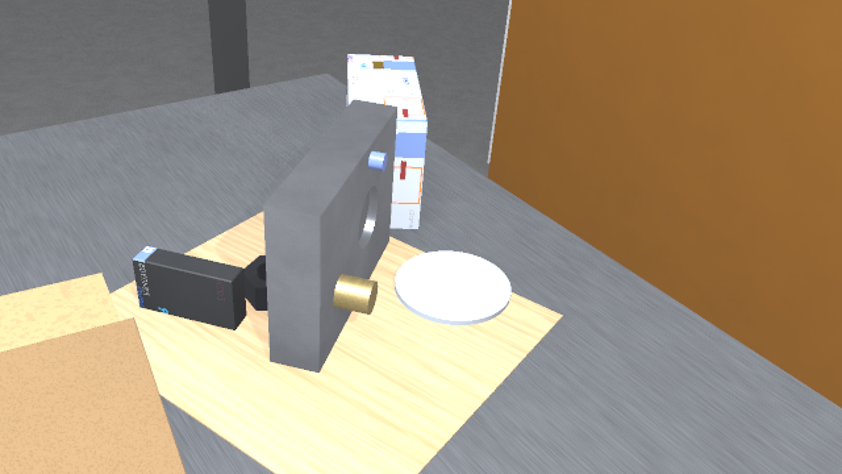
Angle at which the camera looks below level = 33 degrees
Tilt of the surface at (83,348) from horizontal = 19 degrees
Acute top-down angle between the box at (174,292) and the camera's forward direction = 78 degrees
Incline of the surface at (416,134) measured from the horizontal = 90 degrees
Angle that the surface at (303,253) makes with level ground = 90 degrees
